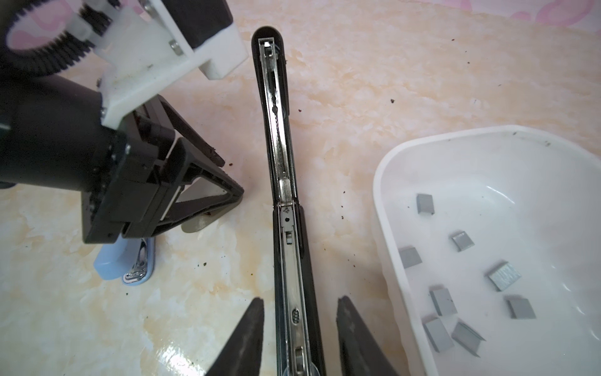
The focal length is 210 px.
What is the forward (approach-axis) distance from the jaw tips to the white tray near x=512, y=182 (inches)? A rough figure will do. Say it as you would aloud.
Four inches.
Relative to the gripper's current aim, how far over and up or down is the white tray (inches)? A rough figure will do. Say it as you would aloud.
Eight inches right, zero inches up.
